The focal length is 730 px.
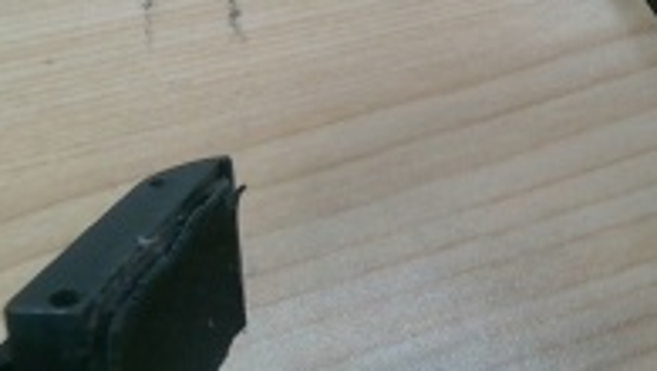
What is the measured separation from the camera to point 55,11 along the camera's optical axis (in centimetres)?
19.5

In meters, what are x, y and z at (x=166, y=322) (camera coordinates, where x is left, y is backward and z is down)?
(0.016, -0.078, 0.014)

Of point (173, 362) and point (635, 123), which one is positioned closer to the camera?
point (173, 362)

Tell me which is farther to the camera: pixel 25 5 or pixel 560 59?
pixel 25 5

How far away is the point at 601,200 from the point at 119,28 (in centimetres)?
12.2

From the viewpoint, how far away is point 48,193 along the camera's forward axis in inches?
6.43

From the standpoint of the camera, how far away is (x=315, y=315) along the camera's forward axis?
0.14 m

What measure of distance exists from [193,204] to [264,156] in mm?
72

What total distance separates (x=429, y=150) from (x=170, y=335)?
0.09 meters

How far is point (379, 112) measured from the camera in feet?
0.53

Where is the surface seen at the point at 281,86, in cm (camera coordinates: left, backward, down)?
(1.0, -17.0, -2.3)

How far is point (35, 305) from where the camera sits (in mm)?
69

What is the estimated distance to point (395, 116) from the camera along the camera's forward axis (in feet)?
0.53

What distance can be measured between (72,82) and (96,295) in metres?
0.12

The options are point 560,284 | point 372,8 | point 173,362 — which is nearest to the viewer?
point 173,362

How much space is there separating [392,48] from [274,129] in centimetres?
3.4

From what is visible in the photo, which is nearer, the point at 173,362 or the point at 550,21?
the point at 173,362

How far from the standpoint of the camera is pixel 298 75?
0.17 m

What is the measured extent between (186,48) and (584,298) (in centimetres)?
10.9

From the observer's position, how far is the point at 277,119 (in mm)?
165

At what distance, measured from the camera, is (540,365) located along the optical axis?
0.13 meters

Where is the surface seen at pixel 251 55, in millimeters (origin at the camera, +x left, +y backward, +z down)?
(18, -177, -31)

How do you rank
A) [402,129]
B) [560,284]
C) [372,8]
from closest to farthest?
1. [560,284]
2. [402,129]
3. [372,8]
